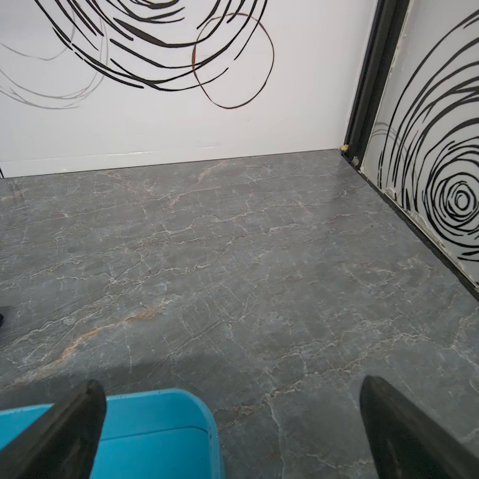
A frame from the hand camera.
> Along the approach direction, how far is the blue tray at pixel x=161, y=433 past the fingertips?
36 mm.
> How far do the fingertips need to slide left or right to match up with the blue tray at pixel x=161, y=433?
Left by 41 mm.
